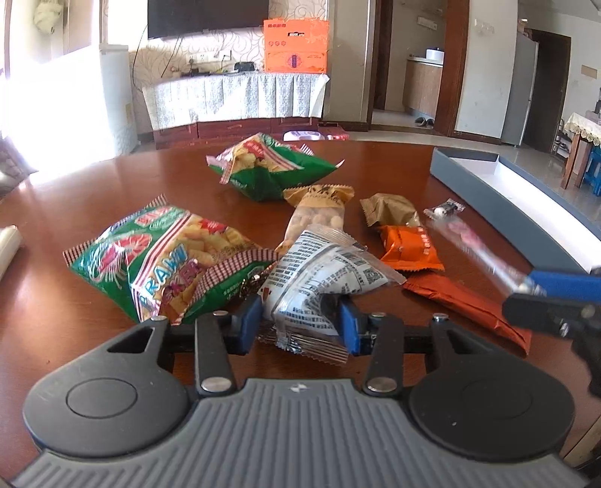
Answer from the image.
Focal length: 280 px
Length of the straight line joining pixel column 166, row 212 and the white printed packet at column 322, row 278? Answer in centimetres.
12.2 cm.
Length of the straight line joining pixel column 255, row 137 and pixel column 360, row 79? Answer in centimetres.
218.2 cm.
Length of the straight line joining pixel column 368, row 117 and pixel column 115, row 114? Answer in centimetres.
202.2 cm.
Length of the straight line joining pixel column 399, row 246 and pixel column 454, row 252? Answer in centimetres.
7.6 cm.
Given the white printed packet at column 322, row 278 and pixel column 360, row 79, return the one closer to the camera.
The white printed packet at column 322, row 278.
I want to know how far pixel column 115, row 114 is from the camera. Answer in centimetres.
148.1 cm.
